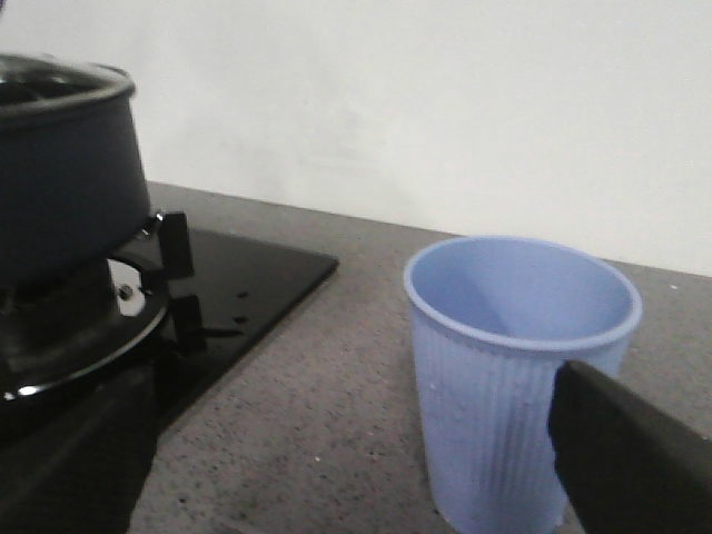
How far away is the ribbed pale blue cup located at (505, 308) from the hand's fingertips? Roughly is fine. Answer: 0.13 metres
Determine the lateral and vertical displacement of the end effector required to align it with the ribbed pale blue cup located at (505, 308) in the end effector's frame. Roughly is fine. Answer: 0.06 metres right / 0.03 metres down
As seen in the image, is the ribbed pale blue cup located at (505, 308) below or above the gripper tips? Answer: above
